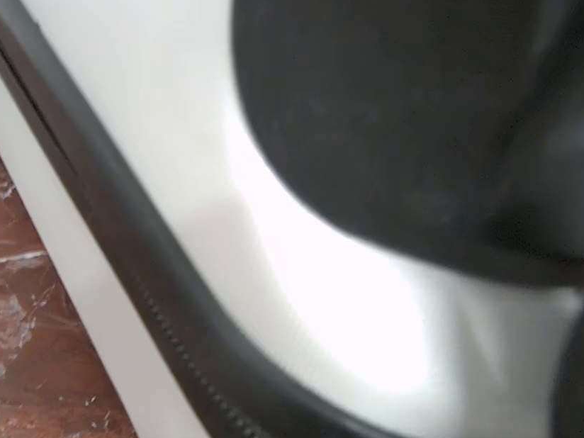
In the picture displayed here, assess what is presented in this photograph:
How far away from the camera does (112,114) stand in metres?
0.10

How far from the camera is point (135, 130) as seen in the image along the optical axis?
9.0cm

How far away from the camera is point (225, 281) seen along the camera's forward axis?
0.243 feet

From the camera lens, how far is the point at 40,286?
211 millimetres

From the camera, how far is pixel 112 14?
0.301 ft

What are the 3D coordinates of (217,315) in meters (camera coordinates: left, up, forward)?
(0.012, -0.015, 0.074)

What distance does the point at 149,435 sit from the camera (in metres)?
0.15

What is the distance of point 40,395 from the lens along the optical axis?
0.17 m

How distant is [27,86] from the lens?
0.12 m

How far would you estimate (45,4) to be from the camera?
4.62 inches

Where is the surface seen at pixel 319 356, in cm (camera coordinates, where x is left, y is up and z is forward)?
(-0.4, -1.8, 6.6)

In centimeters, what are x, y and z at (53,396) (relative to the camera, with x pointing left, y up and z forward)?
(9.4, -6.5, 17.5)
